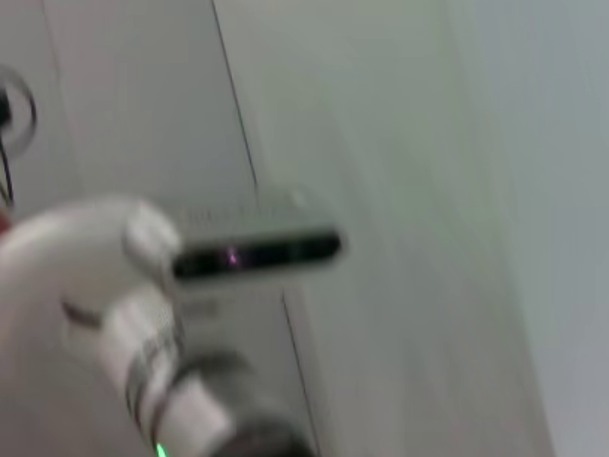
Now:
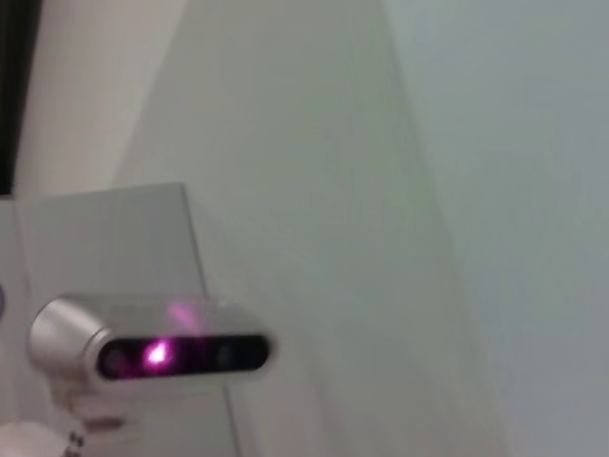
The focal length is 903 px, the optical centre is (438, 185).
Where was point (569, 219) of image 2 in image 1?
[573, 42]
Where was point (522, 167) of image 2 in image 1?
out of view
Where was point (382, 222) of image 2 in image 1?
[397, 25]
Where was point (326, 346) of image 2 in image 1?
[345, 138]
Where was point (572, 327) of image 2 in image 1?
[570, 144]
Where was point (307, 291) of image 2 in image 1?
[326, 84]
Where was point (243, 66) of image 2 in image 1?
out of view
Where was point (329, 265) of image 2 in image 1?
[347, 62]
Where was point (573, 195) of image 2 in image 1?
[578, 19]
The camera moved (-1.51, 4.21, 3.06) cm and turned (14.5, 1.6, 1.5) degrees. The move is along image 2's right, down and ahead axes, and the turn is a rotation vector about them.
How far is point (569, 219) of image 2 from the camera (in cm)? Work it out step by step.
In image 1: (573, 42)
Lens distortion: small
Without the rotation = (573, 42) rotated by (-14.5, -1.6, -1.5) degrees = (545, 269)
Disparity in y = 269 - 219 = 50 px
Pixels from centre = 269 - 185 = 84 px
Depth = (focal length * move down - pixels from centre * move ahead) / disparity = (903 * 4.21 - 84 * 3.06) / 50 = (3801.63 - 257.04) / 50 = 3544.59 / 50 = 70.9 cm
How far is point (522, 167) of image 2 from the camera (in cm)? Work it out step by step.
In image 1: out of view, so can't triangulate
Depth ~ 74.3 cm
